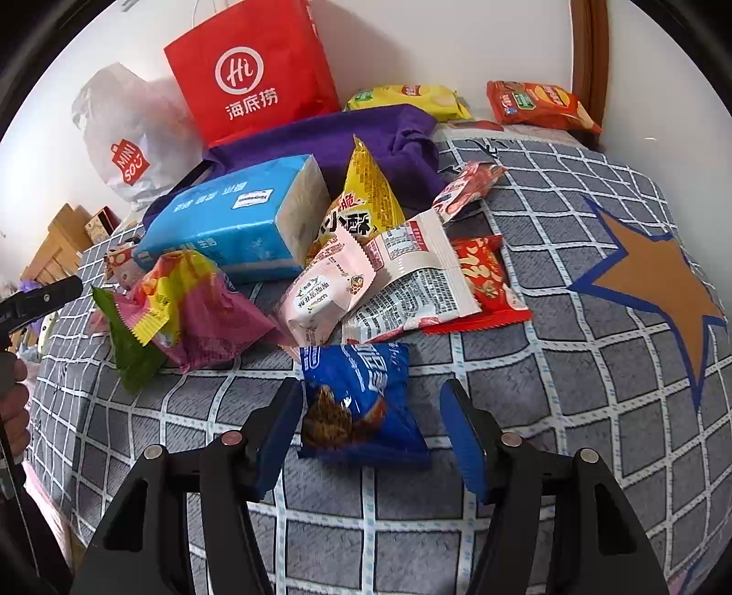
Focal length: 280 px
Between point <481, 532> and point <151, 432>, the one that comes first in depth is point <481, 532>.
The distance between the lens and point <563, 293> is fourteen centimetres.
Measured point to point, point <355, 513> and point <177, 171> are fifty-six centimetres apart.
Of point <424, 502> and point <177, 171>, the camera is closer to point <424, 502>.
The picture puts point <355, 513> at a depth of ten centimetres.
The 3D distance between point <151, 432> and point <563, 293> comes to twenty-seven centimetres.
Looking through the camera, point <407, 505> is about ten centimetres away.
